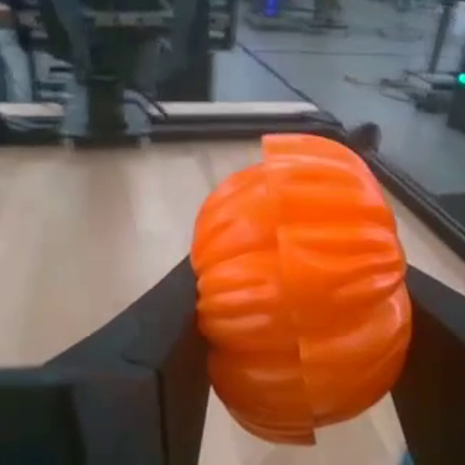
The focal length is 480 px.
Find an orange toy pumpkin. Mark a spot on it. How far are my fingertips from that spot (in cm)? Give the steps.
Where the fingertips would meet: pixel (298, 279), depth: about 10.9 cm
Orange toy pumpkin: pixel (301, 286), depth: about 7.9 cm
Ahead = object depth - fingertip depth = 7.9 - 10.9 = -3.0 cm
Right of the fingertips: about -0.3 cm
Down from the fingertips: about -0.4 cm
Distance = sqrt(ahead^2 + right^2 + down^2) = sqrt((-3.0)^2 + (-0.3)^2 + (-0.4)^2) = 3.0 cm
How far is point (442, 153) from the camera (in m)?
3.079
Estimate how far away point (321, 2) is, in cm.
485.2
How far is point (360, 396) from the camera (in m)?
0.080
